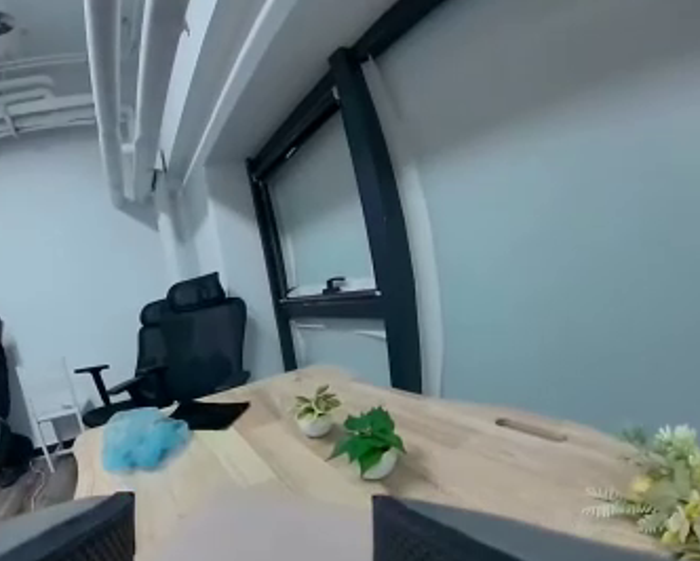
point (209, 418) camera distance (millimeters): 628
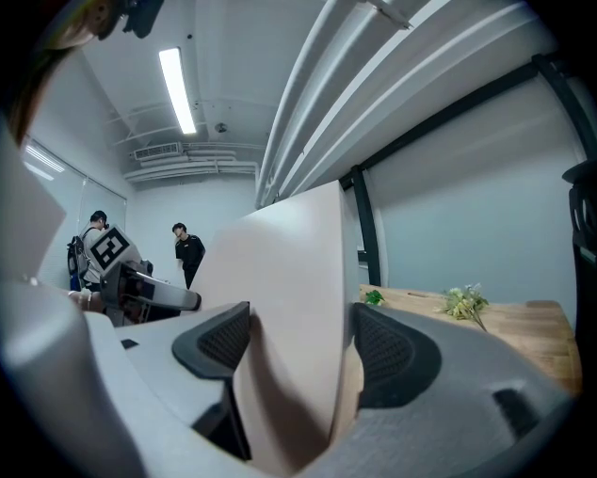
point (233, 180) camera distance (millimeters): 2782
